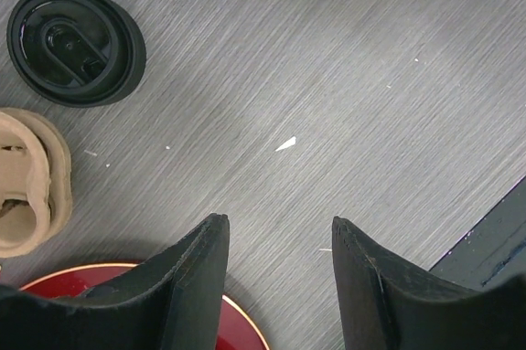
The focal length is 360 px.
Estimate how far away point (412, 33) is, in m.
0.32
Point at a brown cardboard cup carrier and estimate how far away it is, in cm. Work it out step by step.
Position in the image: (33, 202)
Opposite edges: (32, 113), (32, 249)
Size in pixels = 249 − 113 = 136 px
Real size ≈ 9.7 cm
Depth = focal length × real size / size in pixels = 360 × 9.7 / 136 = 25.7 cm
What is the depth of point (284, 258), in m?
0.36
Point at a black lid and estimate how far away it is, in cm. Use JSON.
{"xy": [76, 47], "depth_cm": 25.6}
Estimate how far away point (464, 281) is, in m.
0.39
